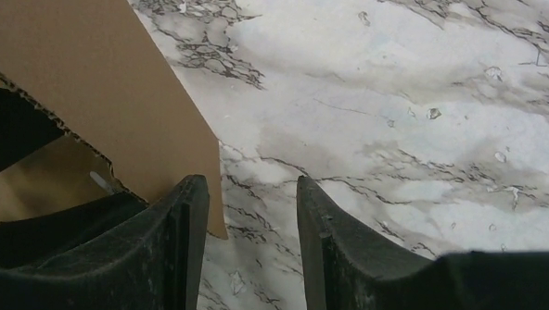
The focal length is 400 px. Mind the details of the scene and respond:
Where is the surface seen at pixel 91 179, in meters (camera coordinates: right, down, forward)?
(-0.112, 0.015, 0.243)

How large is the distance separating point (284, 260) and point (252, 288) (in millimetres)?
21

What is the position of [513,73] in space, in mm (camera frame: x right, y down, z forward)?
(140, -48, 236)

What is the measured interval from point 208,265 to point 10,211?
13.1 centimetres

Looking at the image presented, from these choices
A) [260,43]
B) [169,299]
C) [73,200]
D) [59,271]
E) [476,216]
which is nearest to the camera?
[59,271]

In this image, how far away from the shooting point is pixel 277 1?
0.275 meters

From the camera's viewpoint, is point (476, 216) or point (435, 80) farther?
point (435, 80)

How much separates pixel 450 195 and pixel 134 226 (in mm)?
174

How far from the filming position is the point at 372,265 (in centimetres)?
6.9

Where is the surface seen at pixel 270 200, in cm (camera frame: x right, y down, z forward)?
(-0.2, 2.5, 22.6)

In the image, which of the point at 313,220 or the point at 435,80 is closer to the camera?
the point at 313,220

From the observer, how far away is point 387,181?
0.729 feet

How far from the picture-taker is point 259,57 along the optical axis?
260 millimetres

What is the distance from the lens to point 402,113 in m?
0.235

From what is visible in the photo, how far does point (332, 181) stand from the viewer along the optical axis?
0.226 metres

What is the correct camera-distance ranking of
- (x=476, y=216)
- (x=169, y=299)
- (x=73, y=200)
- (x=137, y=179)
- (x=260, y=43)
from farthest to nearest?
1. (x=260, y=43)
2. (x=73, y=200)
3. (x=476, y=216)
4. (x=137, y=179)
5. (x=169, y=299)

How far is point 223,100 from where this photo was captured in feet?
0.826

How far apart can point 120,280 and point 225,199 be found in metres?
0.164

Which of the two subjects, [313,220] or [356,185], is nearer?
[313,220]

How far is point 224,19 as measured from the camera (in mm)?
274

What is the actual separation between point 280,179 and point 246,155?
25 mm

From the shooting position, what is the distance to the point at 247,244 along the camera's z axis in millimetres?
219

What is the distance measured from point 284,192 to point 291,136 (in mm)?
34
